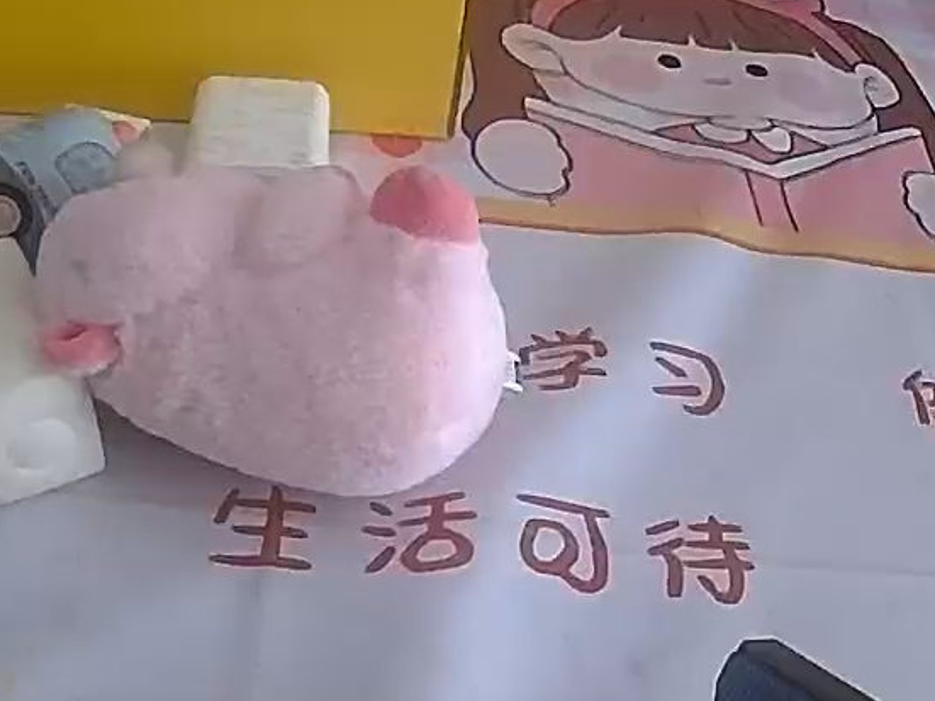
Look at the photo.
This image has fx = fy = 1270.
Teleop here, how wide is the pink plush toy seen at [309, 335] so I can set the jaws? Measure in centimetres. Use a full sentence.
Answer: The real width of the pink plush toy seen at [309, 335] is roughly 6.7 cm.
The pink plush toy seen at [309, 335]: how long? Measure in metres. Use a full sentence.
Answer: At its longest, the pink plush toy seen at [309, 335] measures roughly 0.100 m.
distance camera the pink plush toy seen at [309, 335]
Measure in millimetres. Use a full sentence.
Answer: The pink plush toy seen at [309, 335] sits 264 mm from the camera.
